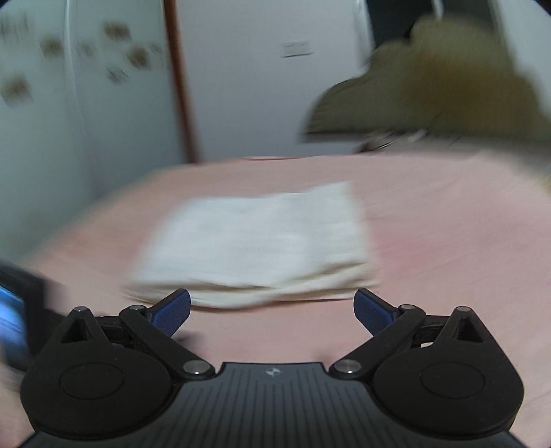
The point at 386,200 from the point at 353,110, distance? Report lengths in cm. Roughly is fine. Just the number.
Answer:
106
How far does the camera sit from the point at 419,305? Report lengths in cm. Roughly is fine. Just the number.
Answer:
23
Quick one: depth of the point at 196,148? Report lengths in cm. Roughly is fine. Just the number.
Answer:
163
